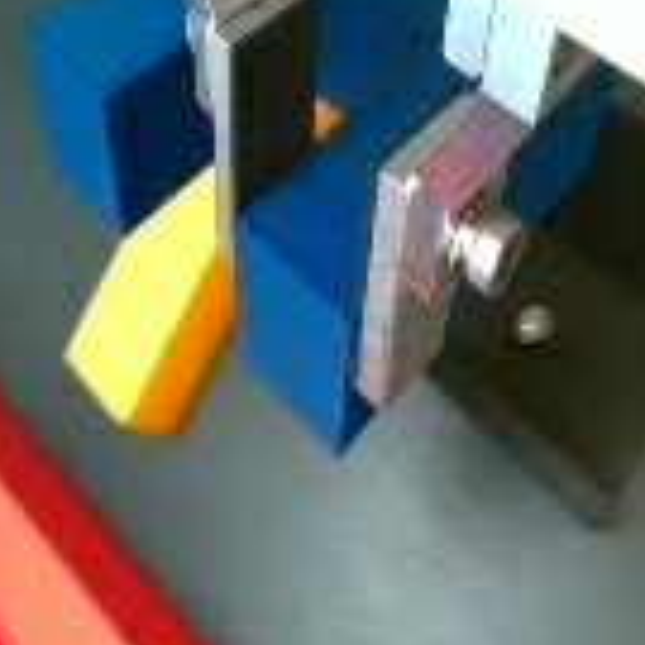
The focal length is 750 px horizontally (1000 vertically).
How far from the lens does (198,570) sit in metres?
0.306

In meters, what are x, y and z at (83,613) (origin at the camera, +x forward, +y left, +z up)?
(0.259, 0.086, -0.079)

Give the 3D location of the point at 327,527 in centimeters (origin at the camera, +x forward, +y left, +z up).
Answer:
(29.2, -0.2, -6.1)

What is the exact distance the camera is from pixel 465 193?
118mm

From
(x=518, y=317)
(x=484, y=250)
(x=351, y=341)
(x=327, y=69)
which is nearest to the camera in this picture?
(x=484, y=250)

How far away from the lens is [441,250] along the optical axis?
0.121m

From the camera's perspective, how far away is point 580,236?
0.272 meters

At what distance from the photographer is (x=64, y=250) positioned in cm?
35.8

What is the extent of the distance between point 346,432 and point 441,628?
0.136 metres

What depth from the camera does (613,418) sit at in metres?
0.261

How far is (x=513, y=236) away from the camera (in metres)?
0.122

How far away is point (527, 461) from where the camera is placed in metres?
0.228

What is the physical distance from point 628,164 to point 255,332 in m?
0.145

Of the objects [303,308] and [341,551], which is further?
[341,551]

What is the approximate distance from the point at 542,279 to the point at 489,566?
0.080 metres

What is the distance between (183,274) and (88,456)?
3.57 inches

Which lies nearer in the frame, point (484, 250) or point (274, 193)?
point (484, 250)

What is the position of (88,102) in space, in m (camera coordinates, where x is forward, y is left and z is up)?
(0.184, 0.057, 0.040)

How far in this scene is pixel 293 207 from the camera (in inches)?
6.31

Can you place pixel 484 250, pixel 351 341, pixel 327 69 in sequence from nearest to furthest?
1. pixel 484 250
2. pixel 351 341
3. pixel 327 69

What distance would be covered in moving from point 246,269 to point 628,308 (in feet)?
0.528

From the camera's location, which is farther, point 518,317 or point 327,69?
point 518,317

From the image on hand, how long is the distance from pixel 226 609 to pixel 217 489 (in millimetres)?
38
